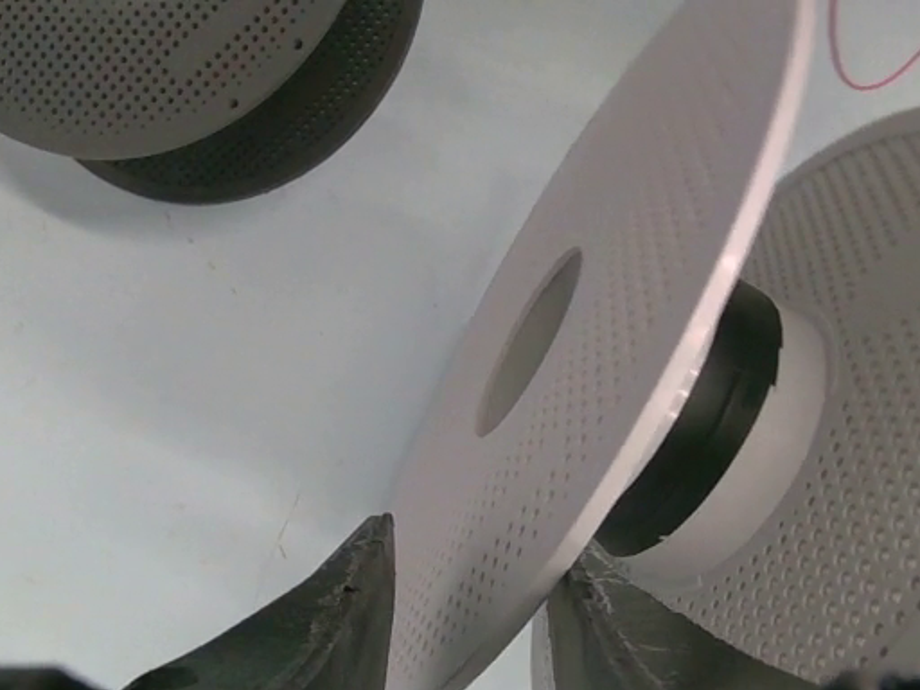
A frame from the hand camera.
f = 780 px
right shift needed to reach the white perforated spool @ [651, 205]? Write 1 for yes and 0 for no.
=> 1
if the hand moves 1 in straight ahead, does it still fall short of the white perforated spool @ [651, 205]
Write 1 for yes and 0 for no.
=> 1
